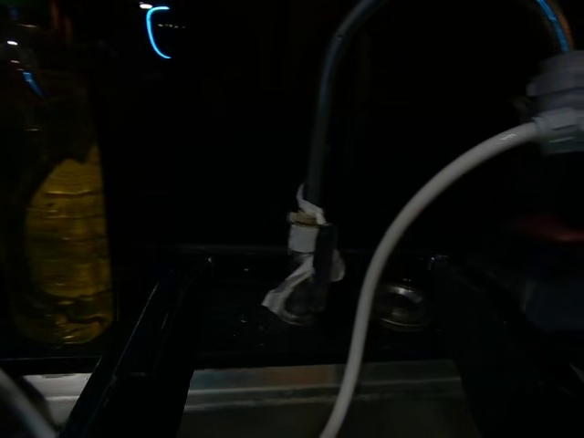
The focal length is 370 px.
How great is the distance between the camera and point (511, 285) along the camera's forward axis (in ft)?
1.15

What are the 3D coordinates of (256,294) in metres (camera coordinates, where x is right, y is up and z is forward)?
(-0.036, -0.084, 0.372)

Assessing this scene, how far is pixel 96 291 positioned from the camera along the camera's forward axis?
29.8 cm

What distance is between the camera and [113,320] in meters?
0.31

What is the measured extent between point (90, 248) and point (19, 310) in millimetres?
80

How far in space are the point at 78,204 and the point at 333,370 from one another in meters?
0.25

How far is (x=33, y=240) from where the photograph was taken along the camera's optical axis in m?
0.29

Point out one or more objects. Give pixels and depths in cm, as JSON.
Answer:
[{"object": "tap", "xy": [314, 183], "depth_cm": 30.1}]

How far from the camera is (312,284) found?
0.28 m

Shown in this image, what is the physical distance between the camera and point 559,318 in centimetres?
35.8

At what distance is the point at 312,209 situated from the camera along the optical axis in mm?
307

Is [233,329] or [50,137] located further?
[233,329]

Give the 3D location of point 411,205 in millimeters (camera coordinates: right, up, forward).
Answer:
(80, 4, 248)

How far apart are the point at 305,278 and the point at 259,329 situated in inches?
2.98

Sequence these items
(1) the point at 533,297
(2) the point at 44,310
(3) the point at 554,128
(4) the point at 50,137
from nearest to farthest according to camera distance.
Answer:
(3) the point at 554,128, (4) the point at 50,137, (2) the point at 44,310, (1) the point at 533,297

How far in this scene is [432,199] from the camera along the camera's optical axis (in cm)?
23.9

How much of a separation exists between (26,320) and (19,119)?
0.16 metres

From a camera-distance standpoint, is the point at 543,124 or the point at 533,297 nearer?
the point at 543,124
